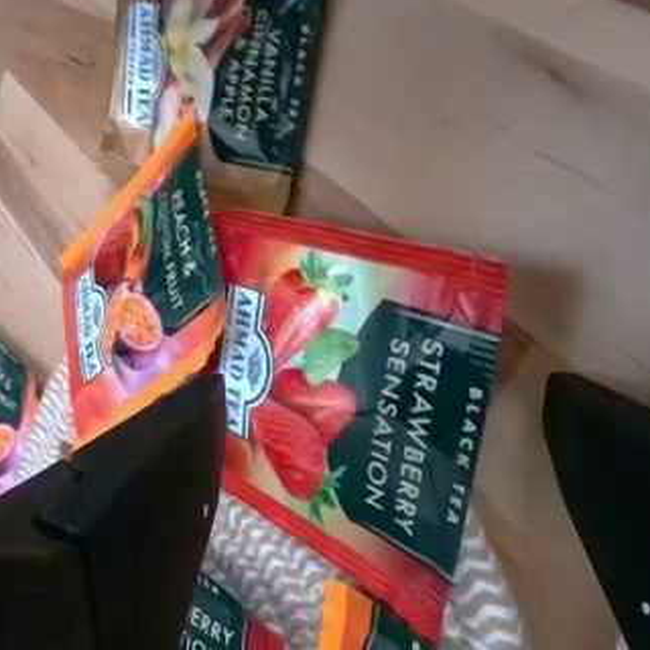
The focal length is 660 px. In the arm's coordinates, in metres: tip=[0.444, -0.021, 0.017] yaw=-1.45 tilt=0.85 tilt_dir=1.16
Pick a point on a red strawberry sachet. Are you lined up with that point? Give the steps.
Red strawberry sachet: pixel (366, 313)
Spot straight below the gripper: (415, 394)
Error right in the image ≈ -0.010 m
Error up in the image ≈ 0.013 m
Image right, in the arm's axes = (cos(yaw), sin(yaw)) = (cos(-1.45), sin(-1.45)) = (0.121, -0.993)
Image up, in the arm's axes = (-sin(yaw), cos(yaw)) = (0.993, 0.121)
Move = error right × image right + error up × image up = -0.010 × (0.121, -0.993) + 0.013 × (0.993, 0.121) = (0.012, 0.012) m
Goal = tip + move = (0.444, -0.021) + (0.012, 0.012) = (0.456, -0.009) m
Length of the move = √(0.012² + 0.012²) = 0.017 m
Lined up (within 0.02 m)? 0.017 < 0.02, so yes
